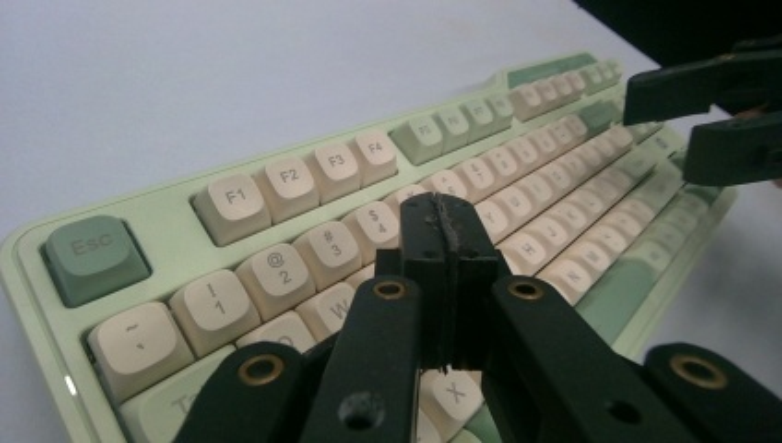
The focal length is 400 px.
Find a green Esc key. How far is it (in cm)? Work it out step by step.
Position in the image: (96, 263)
Endpoints: (79, 221), (108, 293)
Apparent size = √((108 - 79)² + (293 - 221)²) = 78 px
Real size ≈ 1.9 cm
Depth = focal length × real size / apparent size = 400 × 1.9 / 78 = 9.7 cm
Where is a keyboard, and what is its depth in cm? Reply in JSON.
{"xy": [207, 264], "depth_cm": 11.5}
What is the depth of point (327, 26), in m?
0.268
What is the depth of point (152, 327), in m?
0.094
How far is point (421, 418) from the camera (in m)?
0.107
